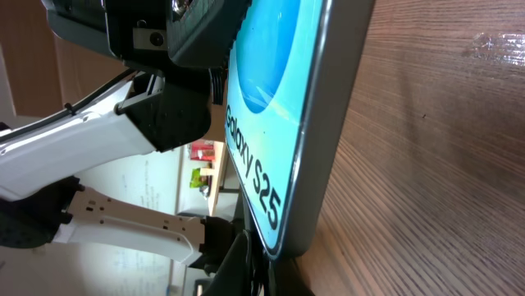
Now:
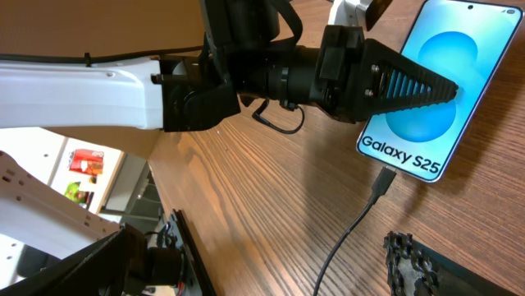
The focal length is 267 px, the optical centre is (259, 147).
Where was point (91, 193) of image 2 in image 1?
[210, 176]
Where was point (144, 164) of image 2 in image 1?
hidden
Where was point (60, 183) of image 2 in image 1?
[187, 171]
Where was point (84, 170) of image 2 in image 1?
[200, 158]
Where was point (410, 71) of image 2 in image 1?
moved
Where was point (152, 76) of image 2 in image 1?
moved
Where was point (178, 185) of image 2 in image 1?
hidden
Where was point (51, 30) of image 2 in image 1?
hidden
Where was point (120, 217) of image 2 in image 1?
[236, 194]
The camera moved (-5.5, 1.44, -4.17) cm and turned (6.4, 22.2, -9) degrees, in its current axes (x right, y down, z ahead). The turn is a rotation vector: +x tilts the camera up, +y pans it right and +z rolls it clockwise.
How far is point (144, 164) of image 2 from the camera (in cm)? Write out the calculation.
In image 1: hidden, so can't triangulate
Depth ≈ 211.2 cm
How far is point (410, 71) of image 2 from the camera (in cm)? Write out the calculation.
In image 1: it moved, so can't triangulate
Depth ≈ 21.3 cm
